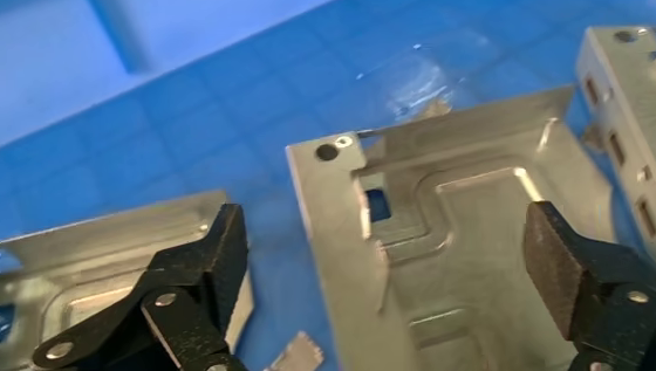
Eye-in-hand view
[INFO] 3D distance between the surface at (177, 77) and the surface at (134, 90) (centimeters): 3
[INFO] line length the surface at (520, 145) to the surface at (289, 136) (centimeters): 12
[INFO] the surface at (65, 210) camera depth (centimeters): 28
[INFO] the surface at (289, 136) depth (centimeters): 29
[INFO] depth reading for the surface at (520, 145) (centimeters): 24
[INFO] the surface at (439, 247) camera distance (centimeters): 22
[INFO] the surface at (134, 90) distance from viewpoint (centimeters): 33
